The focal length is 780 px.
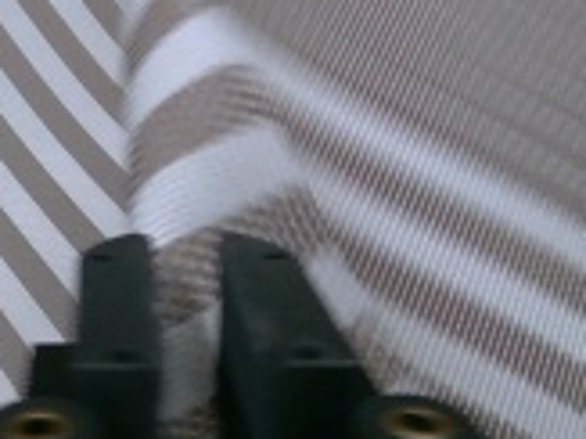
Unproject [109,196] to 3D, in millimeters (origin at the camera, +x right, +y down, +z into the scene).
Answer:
(-68, -9, 285)

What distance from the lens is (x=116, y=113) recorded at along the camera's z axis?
30.9 cm

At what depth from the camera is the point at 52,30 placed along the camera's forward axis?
32.9 centimetres

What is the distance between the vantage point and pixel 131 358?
76 millimetres

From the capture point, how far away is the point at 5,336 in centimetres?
25.3

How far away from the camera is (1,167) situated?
0.293 meters

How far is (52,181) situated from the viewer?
0.290 m

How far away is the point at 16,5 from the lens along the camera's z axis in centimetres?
33.5

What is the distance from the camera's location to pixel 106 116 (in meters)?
0.308

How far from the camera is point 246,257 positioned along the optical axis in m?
0.105

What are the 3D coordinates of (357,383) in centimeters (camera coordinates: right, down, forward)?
(0.6, 1.6, 7.8)

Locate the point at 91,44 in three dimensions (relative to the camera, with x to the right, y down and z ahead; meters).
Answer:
(-0.086, -0.075, 0.327)
